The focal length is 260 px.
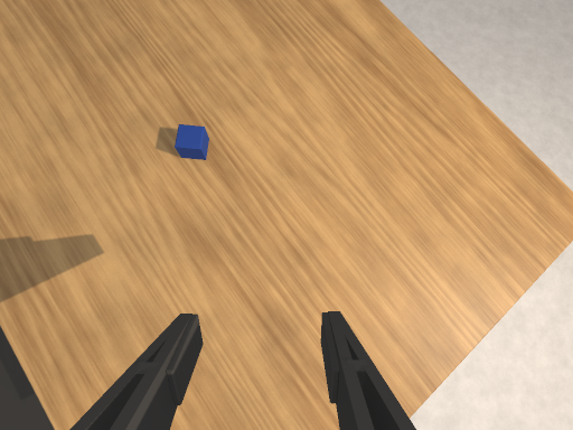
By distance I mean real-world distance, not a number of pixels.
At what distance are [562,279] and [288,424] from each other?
1.56 metres

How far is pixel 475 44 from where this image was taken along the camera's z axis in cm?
146.9

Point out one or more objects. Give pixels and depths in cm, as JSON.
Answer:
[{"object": "cube", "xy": [191, 141], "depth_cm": 23.3}]

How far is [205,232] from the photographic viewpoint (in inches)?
9.34

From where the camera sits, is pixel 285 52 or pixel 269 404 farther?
pixel 285 52

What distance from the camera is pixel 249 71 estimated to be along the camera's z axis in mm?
286

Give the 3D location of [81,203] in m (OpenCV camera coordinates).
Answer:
(-0.187, -0.011, 0.234)

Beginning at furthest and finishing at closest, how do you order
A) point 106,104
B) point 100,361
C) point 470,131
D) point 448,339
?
point 470,131, point 106,104, point 448,339, point 100,361

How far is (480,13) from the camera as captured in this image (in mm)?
1535

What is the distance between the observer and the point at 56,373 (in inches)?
7.88

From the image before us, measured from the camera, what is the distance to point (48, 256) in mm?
221

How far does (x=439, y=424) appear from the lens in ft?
3.17

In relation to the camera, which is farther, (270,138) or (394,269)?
(270,138)

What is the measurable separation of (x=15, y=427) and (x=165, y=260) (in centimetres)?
54.1

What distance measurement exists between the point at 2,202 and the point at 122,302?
0.14 meters

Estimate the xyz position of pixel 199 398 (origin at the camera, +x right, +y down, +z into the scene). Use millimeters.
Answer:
(-69, 145, 204)

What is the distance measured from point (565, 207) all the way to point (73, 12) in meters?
0.58

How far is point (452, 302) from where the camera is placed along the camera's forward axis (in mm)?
240
